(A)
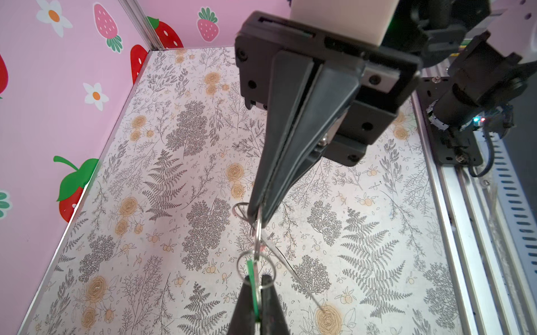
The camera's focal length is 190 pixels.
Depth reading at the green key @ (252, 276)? About 81 millimetres from the camera.
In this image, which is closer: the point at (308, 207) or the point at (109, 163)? The point at (308, 207) is nearer.
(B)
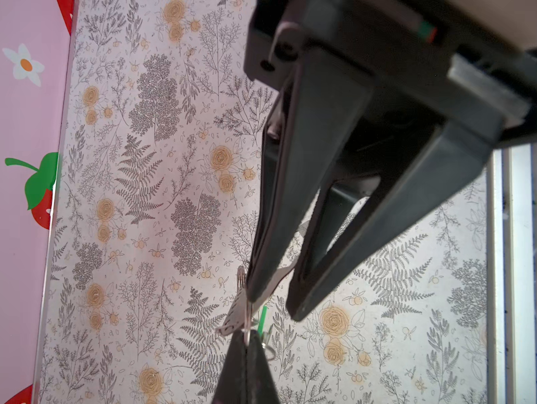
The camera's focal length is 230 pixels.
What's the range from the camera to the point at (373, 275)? About 329 millimetres from the camera.
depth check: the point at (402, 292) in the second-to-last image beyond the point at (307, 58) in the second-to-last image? yes
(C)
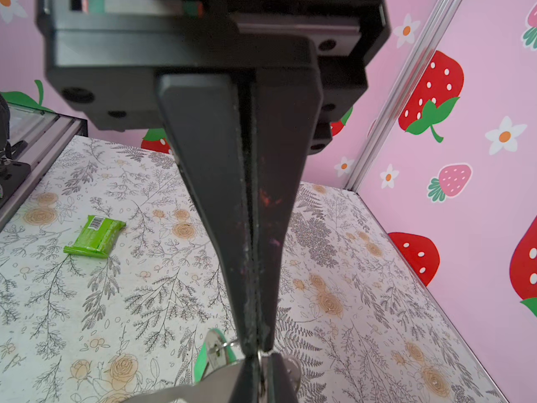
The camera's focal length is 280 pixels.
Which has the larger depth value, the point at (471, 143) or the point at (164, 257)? The point at (471, 143) is deeper.
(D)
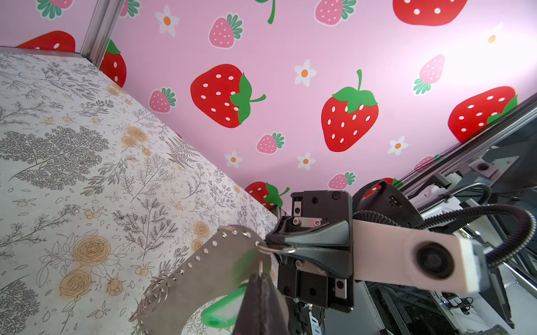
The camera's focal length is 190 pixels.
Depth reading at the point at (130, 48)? It's roughly 537 millimetres from the lens.
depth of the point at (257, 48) 522 millimetres from the camera.
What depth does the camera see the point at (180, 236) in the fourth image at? Estimated at 359 millimetres.
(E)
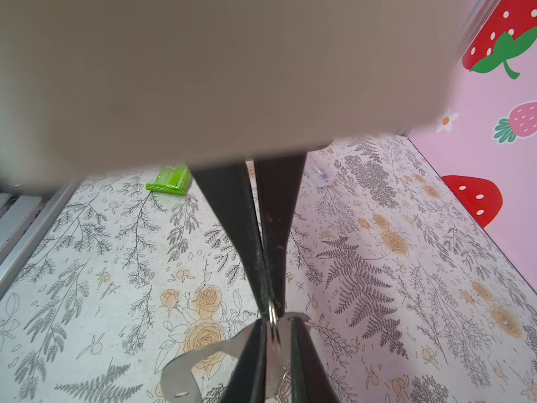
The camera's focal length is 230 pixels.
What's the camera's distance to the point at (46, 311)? I'd say 224 millimetres.
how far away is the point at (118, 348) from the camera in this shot Around 216 millimetres.
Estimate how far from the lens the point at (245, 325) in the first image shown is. I'd say 62 millimetres.
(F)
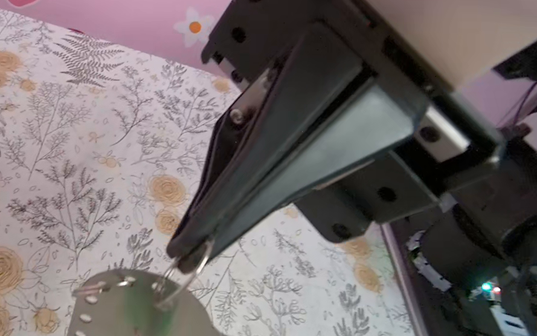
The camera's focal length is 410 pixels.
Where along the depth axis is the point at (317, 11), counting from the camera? Approximately 144 millimetres.
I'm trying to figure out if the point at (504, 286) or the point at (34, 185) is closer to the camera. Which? Closer: the point at (34, 185)
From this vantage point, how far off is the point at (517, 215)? That's 412 millimetres.
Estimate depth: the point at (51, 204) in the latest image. I'd estimate 338 millimetres.
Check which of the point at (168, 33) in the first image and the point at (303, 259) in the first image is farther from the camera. The point at (168, 33) in the first image, I'd say.
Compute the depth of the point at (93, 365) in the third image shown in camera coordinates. Roughly 279 millimetres from the viewpoint.
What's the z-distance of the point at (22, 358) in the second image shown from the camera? Approximately 377 millimetres.
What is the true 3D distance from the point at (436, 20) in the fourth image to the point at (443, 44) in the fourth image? Estimated: 62 millimetres.
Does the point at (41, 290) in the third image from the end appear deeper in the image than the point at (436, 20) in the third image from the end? no
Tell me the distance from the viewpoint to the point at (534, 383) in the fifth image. Looks like 273 millimetres.
